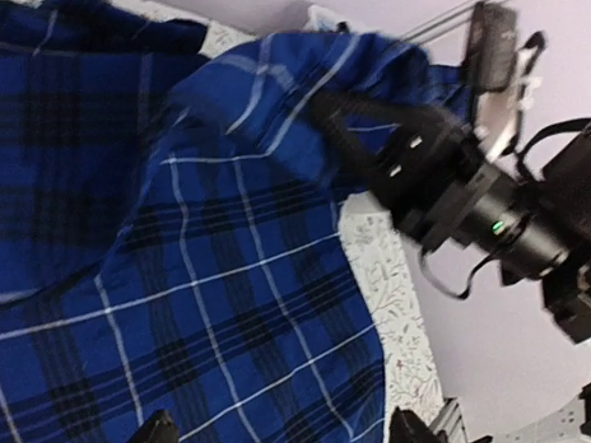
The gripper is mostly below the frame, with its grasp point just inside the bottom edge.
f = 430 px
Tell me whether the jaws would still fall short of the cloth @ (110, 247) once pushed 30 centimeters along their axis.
no
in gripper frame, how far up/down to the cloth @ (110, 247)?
down 7.8 centimeters
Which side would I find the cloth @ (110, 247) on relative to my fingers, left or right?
left
